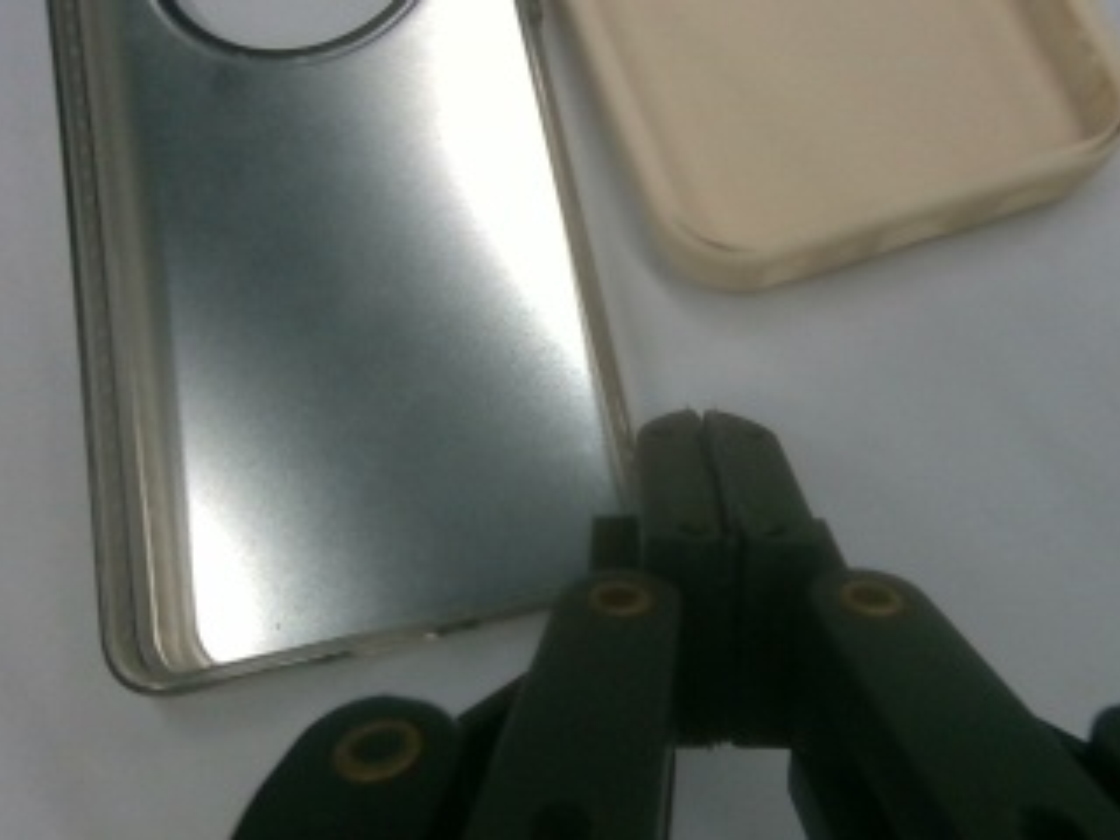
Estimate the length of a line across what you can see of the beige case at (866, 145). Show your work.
Real size ≈ 7.9 cm
Endpoints: (617, 145), (1114, 145)
Size in the image = 1114 − 617 = 497 px
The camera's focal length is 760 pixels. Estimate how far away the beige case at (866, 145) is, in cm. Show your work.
Distance from the camera = focal length × real size / size in the image = 760 × 7.9 / 497 = 12.1 cm
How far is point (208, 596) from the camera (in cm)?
11.6
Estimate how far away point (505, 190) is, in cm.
12.9
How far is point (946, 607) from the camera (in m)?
0.113
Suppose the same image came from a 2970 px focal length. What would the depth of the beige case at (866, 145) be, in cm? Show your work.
Distance from the camera = focal length × real size / size in the image = 2970 × 7.9 / 497 = 47.2 cm
